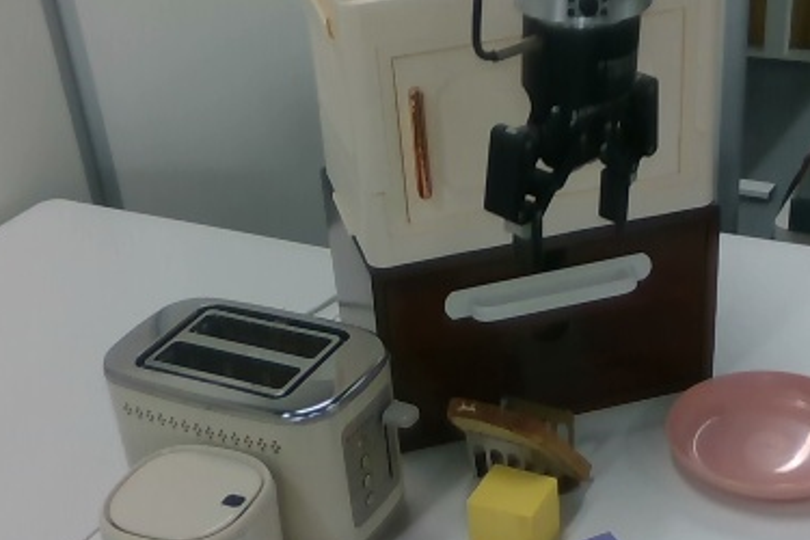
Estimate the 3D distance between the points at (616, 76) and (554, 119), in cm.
4.8
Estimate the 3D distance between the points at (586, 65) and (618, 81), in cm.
2.7
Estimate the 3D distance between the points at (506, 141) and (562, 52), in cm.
6.5
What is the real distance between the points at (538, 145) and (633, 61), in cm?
8.2
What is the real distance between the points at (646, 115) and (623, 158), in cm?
3.6
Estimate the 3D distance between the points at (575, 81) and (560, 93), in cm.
1.4
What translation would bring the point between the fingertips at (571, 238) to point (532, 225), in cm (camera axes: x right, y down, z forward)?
-3.2, -0.4, -5.0
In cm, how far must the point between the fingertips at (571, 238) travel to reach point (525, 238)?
6.1
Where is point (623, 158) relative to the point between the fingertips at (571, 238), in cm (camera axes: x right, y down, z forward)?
3.3, -5.3, -2.4
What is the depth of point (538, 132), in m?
0.854
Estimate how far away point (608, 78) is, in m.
0.832
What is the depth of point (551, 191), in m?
0.874
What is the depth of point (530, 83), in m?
0.852
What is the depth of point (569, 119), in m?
0.860
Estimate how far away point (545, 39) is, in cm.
83.4
